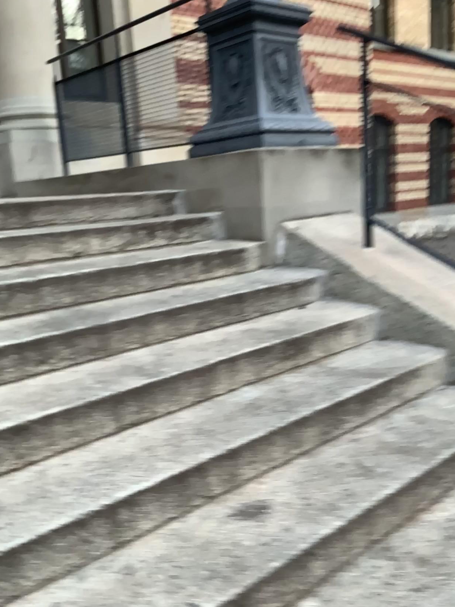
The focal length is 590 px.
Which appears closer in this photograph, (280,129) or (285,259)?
(285,259)

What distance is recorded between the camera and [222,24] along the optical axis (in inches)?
138

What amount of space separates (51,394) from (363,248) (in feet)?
5.96

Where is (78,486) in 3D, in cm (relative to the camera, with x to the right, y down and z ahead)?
(-38, 47, 150)

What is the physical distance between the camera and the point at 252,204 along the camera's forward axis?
9.91ft

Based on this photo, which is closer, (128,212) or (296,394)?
(296,394)

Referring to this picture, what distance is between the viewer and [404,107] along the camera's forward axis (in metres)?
2.73

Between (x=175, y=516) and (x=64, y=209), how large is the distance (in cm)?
182

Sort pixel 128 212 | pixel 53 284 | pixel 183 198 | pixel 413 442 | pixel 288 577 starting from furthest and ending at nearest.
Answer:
1. pixel 183 198
2. pixel 128 212
3. pixel 53 284
4. pixel 413 442
5. pixel 288 577

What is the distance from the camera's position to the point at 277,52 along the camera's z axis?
3.28 metres

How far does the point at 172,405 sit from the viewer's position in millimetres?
1905

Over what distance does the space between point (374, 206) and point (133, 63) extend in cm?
240

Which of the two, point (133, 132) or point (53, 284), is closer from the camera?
point (53, 284)

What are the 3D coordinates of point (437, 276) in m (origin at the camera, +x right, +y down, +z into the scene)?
(1.00, -0.13, 2.80)

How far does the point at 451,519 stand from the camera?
1745 mm

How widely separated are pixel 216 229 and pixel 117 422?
61.8 inches

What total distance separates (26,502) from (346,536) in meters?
0.85

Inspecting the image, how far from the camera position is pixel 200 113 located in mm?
3845

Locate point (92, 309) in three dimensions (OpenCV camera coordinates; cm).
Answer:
(-50, 2, 219)

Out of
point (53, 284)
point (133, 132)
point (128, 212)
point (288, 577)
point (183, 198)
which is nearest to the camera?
point (288, 577)

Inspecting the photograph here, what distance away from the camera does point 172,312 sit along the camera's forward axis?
2441mm

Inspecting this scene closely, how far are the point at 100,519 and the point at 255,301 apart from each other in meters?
1.35

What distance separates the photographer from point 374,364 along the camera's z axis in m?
2.29
